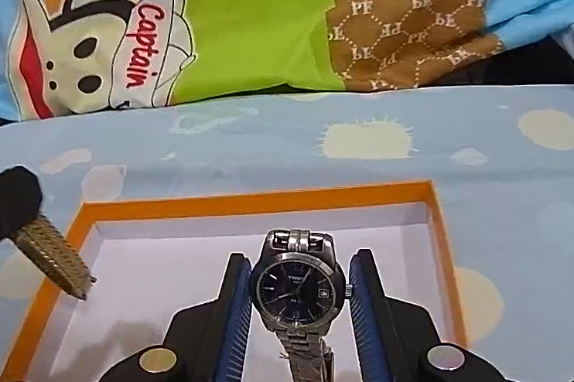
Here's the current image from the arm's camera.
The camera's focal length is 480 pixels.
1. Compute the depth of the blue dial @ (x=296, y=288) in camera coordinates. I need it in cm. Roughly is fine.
I'd estimate 11 cm.
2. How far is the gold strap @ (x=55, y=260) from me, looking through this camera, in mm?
That's 152 mm.
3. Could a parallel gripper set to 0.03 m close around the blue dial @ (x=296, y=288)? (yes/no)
yes
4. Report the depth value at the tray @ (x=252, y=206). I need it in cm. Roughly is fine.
Maybe 26 cm.
